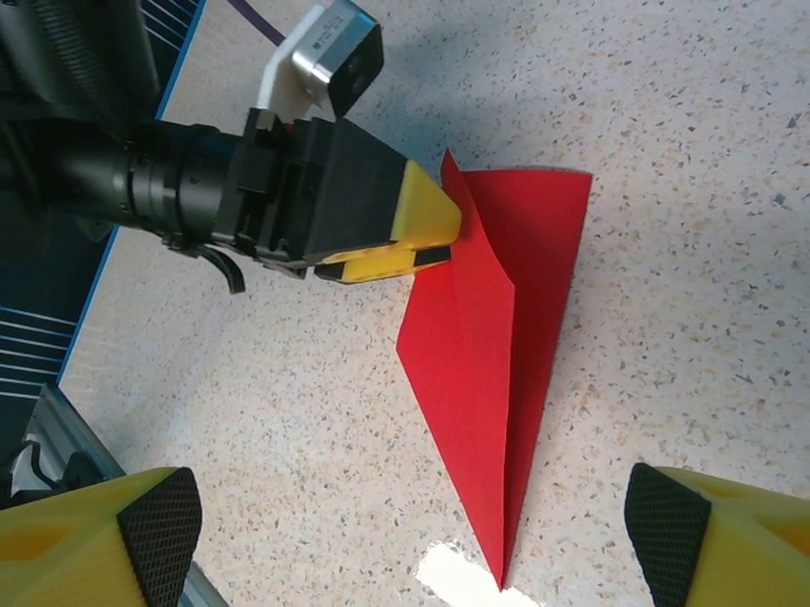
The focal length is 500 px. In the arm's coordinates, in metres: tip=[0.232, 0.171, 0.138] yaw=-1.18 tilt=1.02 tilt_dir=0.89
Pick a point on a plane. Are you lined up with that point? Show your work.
Plane: at (487, 381)
Going straight down, the gripper lands at: (628, 499)
Error right in the image ≈ -0.048 m
Error up in the image ≈ 0.051 m
Image right, in the arm's axes = (cos(yaw), sin(yaw)) = (cos(-1.18), sin(-1.18)) = (0.381, -0.925)
Image up, in the arm's axes = (-sin(yaw), cos(yaw)) = (0.925, 0.381)
Move = error right × image right + error up × image up = -0.048 × (0.381, -0.925) + 0.051 × (0.925, 0.381) = (0.029, 0.064) m
New position = tip + move = (0.232, 0.171) + (0.029, 0.064) = (0.261, 0.235) m
Length of the move = √(0.029² + 0.064²) = 0.070 m
Lined up (within 0.02 m)? 0.070 ≥ 0.02, so no
